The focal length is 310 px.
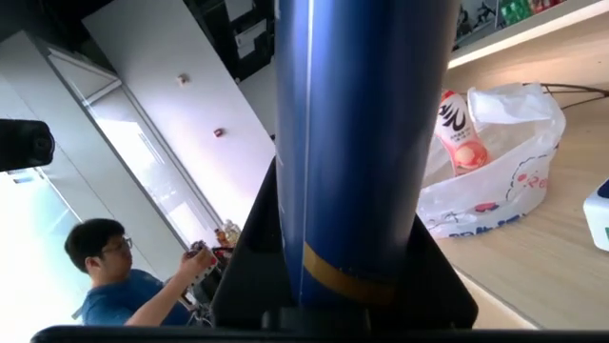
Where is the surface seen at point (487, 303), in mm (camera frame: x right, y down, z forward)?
(209, 148, 348)

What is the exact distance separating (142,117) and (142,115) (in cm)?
2.2

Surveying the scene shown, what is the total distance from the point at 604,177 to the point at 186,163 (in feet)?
12.712

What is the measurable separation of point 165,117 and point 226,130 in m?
0.735

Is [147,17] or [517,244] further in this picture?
[147,17]

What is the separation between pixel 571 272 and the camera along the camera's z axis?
0.305 m

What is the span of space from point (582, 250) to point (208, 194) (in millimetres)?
3869

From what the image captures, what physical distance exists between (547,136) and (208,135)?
376.0 cm

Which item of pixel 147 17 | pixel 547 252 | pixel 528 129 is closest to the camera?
pixel 547 252

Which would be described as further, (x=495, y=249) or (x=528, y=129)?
(x=528, y=129)

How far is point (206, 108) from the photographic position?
12.413 feet

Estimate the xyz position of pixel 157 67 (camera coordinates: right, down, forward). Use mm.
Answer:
(-1706, -1238, 3647)

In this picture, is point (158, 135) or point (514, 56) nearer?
point (514, 56)

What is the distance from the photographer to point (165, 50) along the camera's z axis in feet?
11.937

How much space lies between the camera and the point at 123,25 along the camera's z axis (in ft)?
11.456

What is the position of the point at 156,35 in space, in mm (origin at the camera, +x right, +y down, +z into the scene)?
(-1697, -1590, 3599)

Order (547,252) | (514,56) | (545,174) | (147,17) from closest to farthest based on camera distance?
1. (547,252)
2. (545,174)
3. (514,56)
4. (147,17)

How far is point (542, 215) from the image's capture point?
39.0 centimetres

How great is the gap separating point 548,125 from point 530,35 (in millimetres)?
293

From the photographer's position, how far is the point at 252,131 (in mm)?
3874

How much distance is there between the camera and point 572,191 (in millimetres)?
399

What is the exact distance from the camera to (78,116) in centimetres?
245.3

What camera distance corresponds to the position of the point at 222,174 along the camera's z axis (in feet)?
12.735
